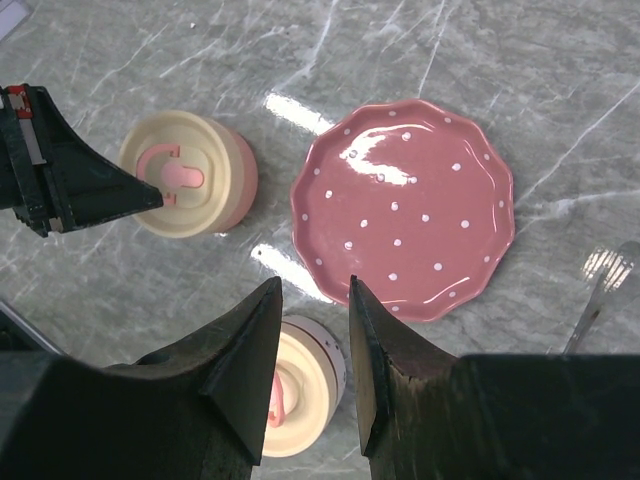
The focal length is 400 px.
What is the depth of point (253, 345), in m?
0.102
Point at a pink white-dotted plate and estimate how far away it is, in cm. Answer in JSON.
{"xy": [403, 190], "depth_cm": 35.6}
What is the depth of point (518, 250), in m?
0.338
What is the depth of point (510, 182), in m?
0.316
